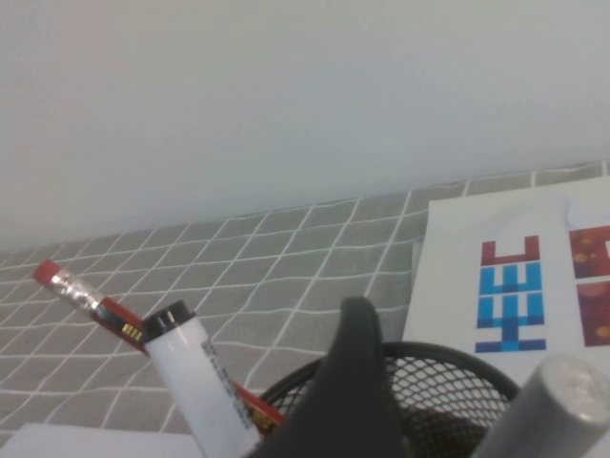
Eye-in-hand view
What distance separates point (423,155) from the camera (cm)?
47.8
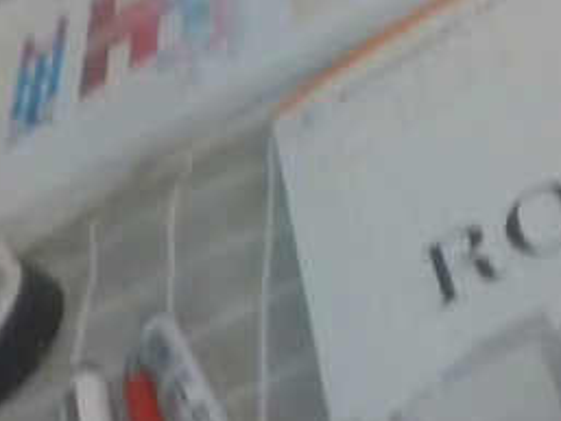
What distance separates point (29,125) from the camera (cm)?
66.6
